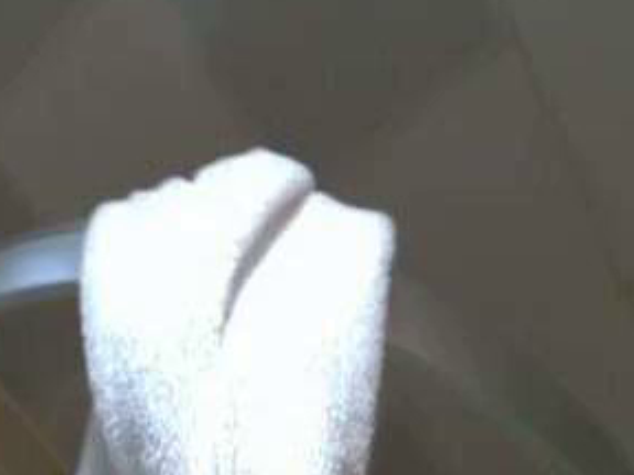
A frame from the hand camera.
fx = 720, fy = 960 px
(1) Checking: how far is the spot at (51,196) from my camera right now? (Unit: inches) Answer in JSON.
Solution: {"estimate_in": 38.0}
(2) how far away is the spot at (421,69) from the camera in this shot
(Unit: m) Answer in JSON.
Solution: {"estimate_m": 0.853}
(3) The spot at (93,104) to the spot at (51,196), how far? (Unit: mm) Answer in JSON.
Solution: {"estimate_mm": 134}
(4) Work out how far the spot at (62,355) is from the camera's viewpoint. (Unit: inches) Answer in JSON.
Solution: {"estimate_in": 42.5}
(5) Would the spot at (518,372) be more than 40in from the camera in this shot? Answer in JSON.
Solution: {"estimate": false}
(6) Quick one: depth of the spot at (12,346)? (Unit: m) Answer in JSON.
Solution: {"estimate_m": 1.074}
